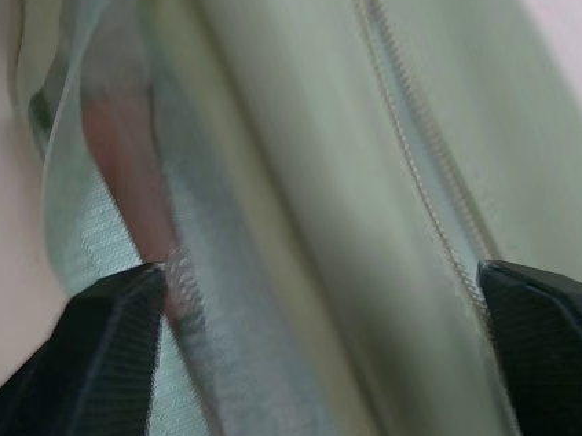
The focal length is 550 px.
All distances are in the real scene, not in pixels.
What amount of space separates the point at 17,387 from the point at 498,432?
0.07 metres

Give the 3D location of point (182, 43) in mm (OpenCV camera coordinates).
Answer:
(-18, -30, 92)

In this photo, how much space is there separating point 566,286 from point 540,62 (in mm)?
66

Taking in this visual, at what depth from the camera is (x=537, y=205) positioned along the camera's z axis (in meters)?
0.12

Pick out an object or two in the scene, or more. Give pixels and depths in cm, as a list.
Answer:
- zipper (417, 194): 9.7 cm

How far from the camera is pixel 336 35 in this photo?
9.3cm

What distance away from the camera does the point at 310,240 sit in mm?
88

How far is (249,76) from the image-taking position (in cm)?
8.7

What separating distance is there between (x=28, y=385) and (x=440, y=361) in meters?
0.06

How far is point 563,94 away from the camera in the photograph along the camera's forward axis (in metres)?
0.12

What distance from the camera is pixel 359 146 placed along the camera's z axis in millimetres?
89

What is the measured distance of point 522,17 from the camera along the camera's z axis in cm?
13.1

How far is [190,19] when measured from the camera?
9.0 centimetres

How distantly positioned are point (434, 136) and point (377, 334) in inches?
1.91

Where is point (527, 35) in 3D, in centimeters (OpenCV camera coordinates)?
(5.5, -4.3, 12.8)

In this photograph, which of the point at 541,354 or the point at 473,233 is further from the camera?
the point at 473,233

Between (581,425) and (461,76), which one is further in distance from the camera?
(461,76)

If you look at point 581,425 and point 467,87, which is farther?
point 467,87
